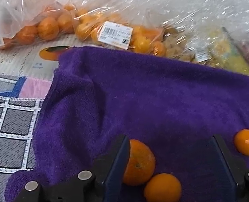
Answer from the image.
Hey, which is nearer the camera, the spot at (224, 109) or the large orange seen at (139, 166)? The large orange seen at (139, 166)
Give me the range from the camera to the smaller tangerine seen at (163, 190). Answer in cm. Roughly is fine. Write numbers in words. Fourteen centimetres
Work out how far the spot at (135, 111) is from the camera's viewpoint. Answer in cm. Roughly is fine. Write numbers in words. Twenty-three centimetres
Please report the distance between the lens and the spot at (155, 122). Answer in cm. Roughly is fine. Write numbers in words. Twenty-two centimetres
Is the separation between the spot at (83, 15) and the camera under 60 centimetres? Yes
Looking at this photo, what's the depth of the spot at (18, 172)? Answer in cm. Roughly is fine. Write numbers in words. Twelve centimetres
